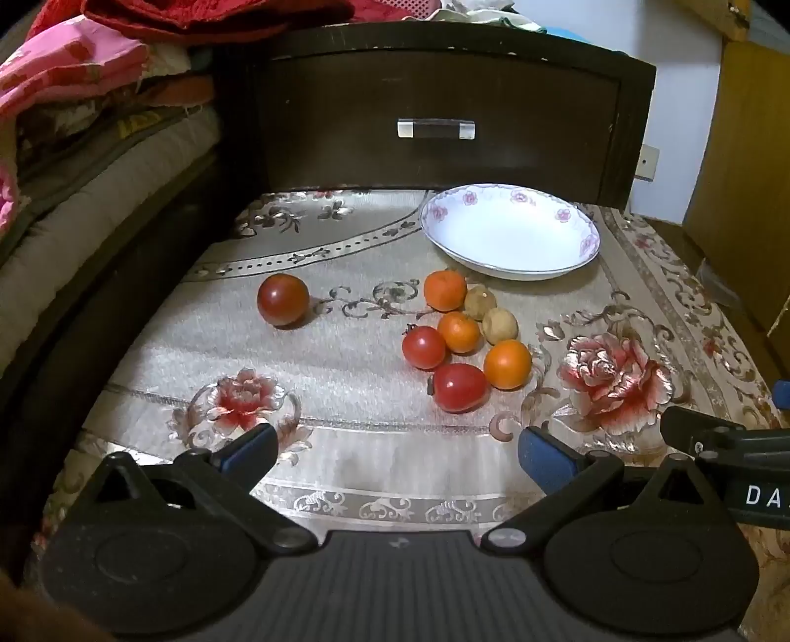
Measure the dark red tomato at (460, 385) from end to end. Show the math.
Real size: about 3.0 cm
Edges: (460, 363), (461, 412)
Apparent size = sqrt((461 - 460)^2 + (412 - 363)^2) = 49 px
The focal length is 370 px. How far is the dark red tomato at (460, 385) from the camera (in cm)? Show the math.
Distance from the camera = focal length * real size / apparent size = 370 * 3.0 / 49 = 22.7 cm
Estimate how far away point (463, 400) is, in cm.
21.7
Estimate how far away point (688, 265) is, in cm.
75.1
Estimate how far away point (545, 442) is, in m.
0.117
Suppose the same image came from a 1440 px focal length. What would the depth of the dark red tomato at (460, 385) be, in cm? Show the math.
Distance from the camera = focal length * real size / apparent size = 1440 * 3.0 / 49 = 88.2 cm
